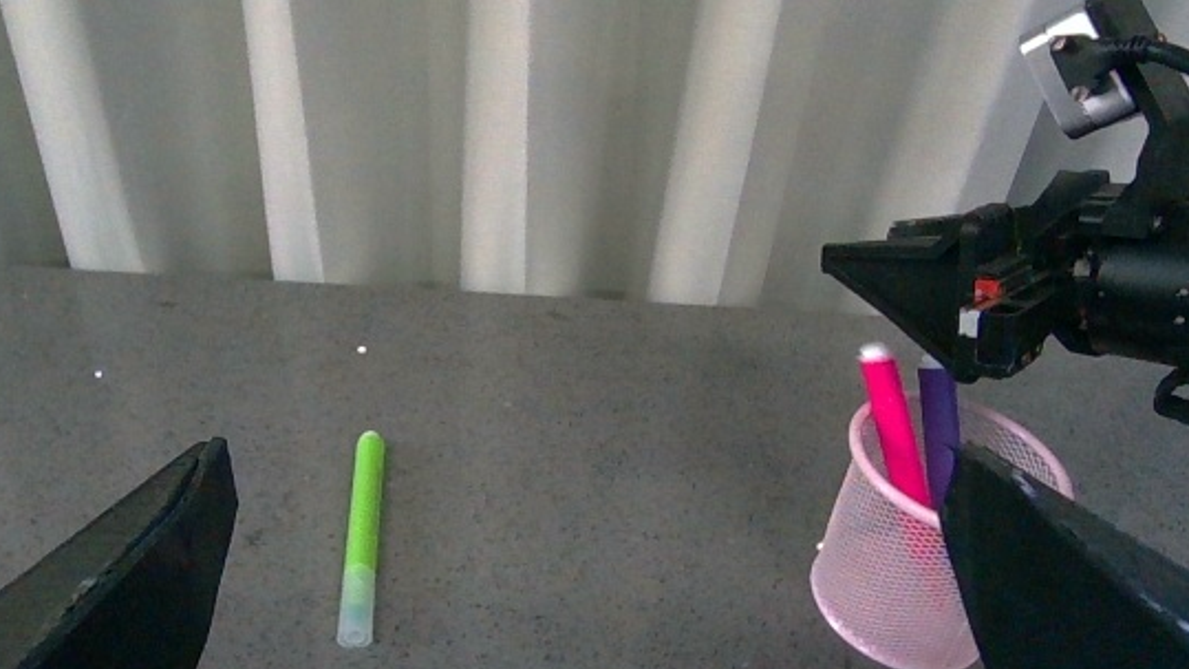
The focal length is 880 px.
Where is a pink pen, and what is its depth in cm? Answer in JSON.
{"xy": [876, 358], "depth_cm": 36.6}
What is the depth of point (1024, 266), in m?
0.300
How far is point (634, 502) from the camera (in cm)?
48.6
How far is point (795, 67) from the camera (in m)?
0.576
